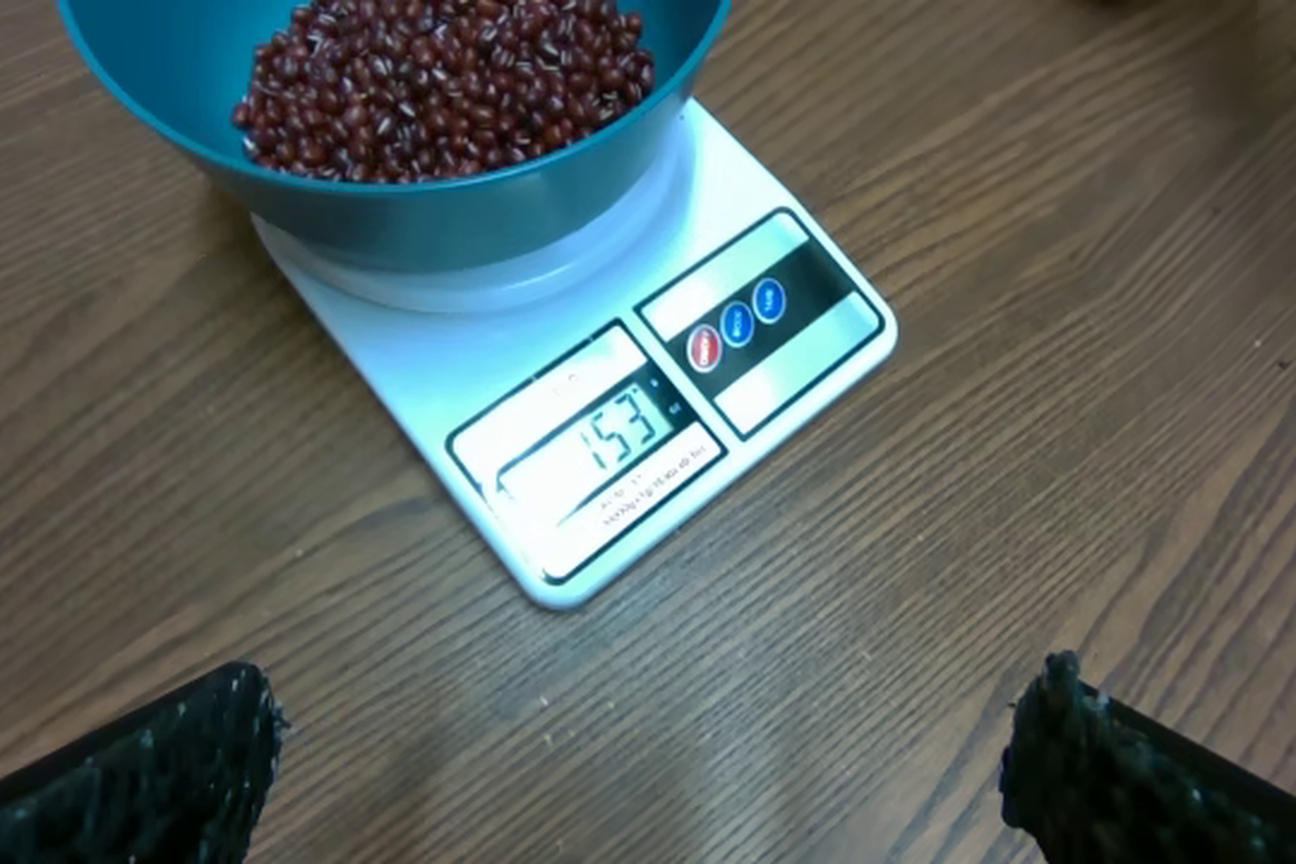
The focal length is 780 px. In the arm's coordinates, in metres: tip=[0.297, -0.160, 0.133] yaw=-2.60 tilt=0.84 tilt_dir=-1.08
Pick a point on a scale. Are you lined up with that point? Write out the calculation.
Scale: at (598, 370)
Where the gripper would land if it went straight down: (625, 732)
Gap right in the picture ≈ -0.012 m
Gap up in the picture ≈ 0.105 m
Picture right, in the arm's axes = (cos(yaw), sin(yaw)) = (cos(-2.60), sin(-2.60)) = (-0.857, -0.516)
Picture up, in the arm's axes = (-sin(yaw), cos(yaw)) = (0.516, -0.857)
Move = gap right × picture right + gap up × picture up = -0.012 × (-0.857, -0.516) + 0.105 × (0.516, -0.857) = (0.064, -0.084) m
Target = tip + move = (0.297, -0.160) + (0.064, -0.084) = (0.361, -0.244) m
Length of the move = √(0.064² + (-0.084)²) = 0.106 m
Lined up (within 0.02 m)? 0.106 ≥ 0.02, so no
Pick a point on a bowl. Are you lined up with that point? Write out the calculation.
Bowl: at (166, 49)
Where the gripper would land if it went straight down: (625, 732)
Gap right in the picture ≈ -0.131 m
Gap up in the picture ≈ 0.169 m
Picture right, in the arm's axes = (cos(yaw), sin(yaw)) = (cos(-2.60), sin(-2.60)) = (-0.857, -0.516)
Picture up, in the arm's axes = (-sin(yaw), cos(yaw)) = (0.516, -0.857)
Move = gap right × picture right + gap up × picture up = -0.131 × (-0.857, -0.516) + 0.169 × (0.516, -0.857) = (0.199, -0.077) m
Target = tip + move = (0.297, -0.160) + (0.199, -0.077) = (0.496, -0.237) m
Length of the move = √(0.199² + (-0.077)²) = 0.213 m
Lined up (within 0.02 m)? 0.213 ≥ 0.02, so no
